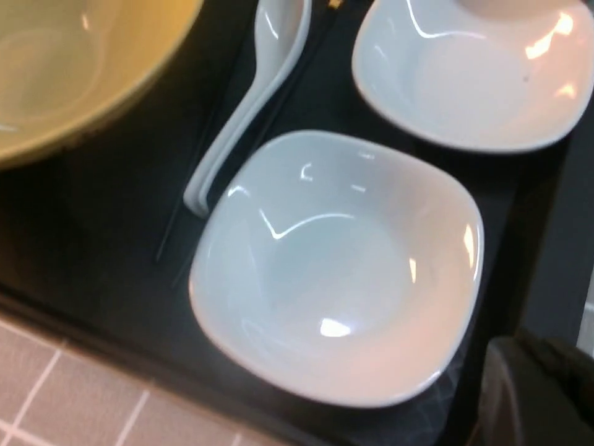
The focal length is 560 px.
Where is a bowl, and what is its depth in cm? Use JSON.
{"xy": [336, 270], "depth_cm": 29.4}
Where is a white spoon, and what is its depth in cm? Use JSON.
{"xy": [273, 67], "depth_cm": 33.8}
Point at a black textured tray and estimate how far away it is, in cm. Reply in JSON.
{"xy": [39, 234], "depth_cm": 30.3}
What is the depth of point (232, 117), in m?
0.324
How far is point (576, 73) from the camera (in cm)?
31.4
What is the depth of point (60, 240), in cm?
30.1
